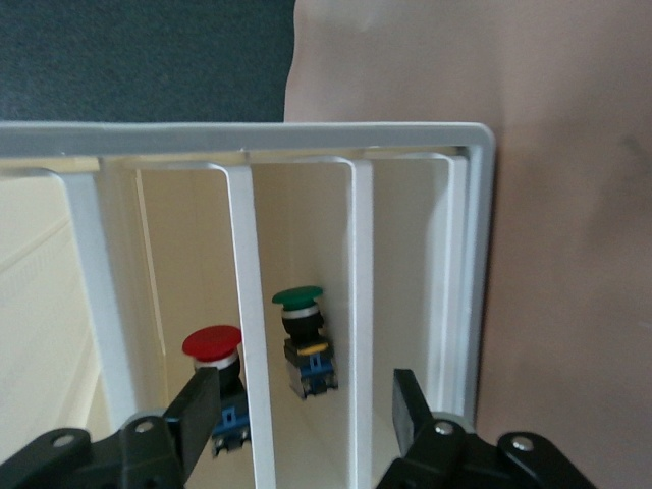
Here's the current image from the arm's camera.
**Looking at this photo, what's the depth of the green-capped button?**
11.4 in

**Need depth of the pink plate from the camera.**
No pink plate in view

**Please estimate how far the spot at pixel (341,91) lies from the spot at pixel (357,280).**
11.2 in

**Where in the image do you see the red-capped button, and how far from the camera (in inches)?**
(213,344), 10.6 in

